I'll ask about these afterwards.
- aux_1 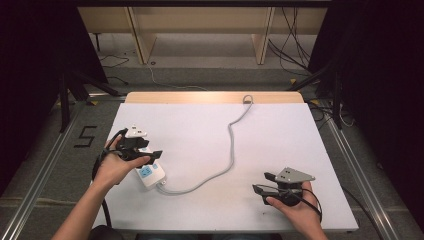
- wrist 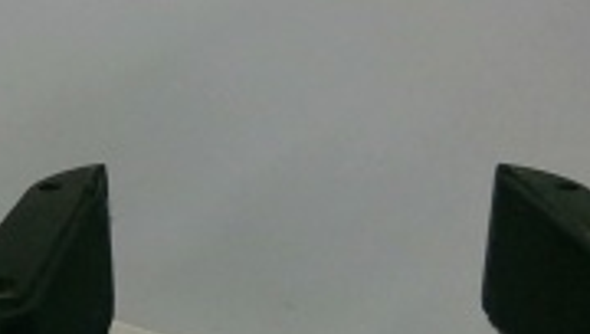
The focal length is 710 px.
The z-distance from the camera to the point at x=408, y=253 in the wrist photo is 208mm.
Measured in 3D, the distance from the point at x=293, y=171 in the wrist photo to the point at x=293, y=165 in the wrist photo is 2mm.
